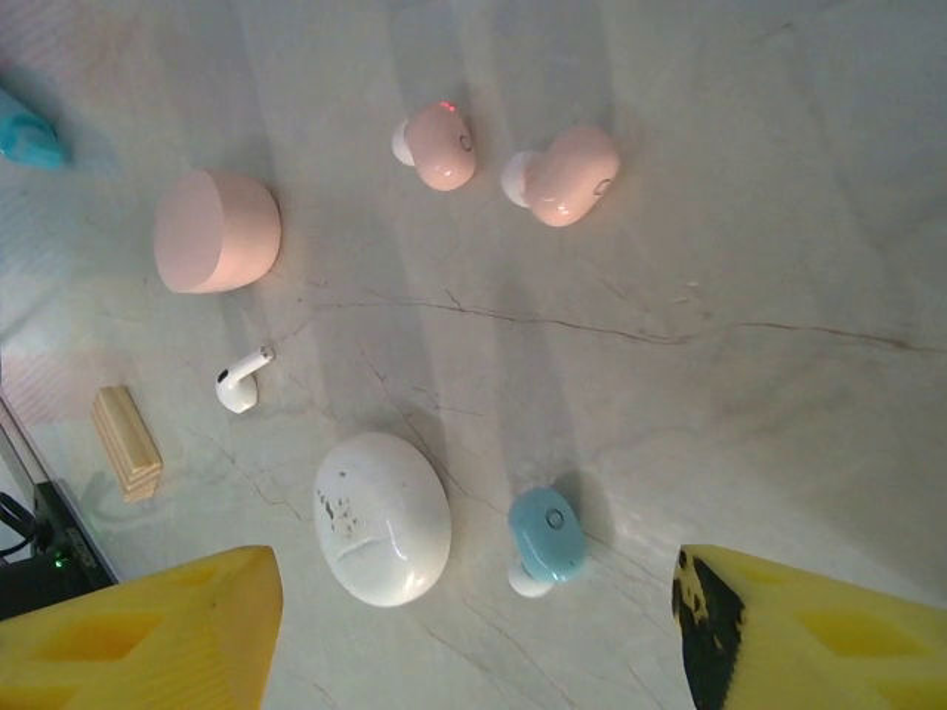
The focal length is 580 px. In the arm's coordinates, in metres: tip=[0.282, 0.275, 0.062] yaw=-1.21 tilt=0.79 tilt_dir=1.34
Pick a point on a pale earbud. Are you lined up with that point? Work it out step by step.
Pale earbud: at (238, 392)
Spot straight below the gripper: (616, 502)
Error right in the image ≈ -0.154 m
Error up in the image ≈ 0.015 m
Image right, in the arm's axes = (cos(yaw), sin(yaw)) = (cos(-1.21), sin(-1.21)) = (0.353, -0.936)
Image up, in the arm's axes = (-sin(yaw), cos(yaw)) = (0.936, 0.353)
Move = error right * image right + error up * image up = -0.154 * (0.353, -0.936) + 0.015 * (0.936, 0.353) = (-0.040, 0.149) m
Goal = tip + move = (0.282, 0.275) + (-0.040, 0.149) = (0.242, 0.424) m
Length of the move = sqrt((-0.040)^2 + 0.149^2) = 0.154 m
Lined up (within 0.02 m)? 0.154 >= 0.02, so no
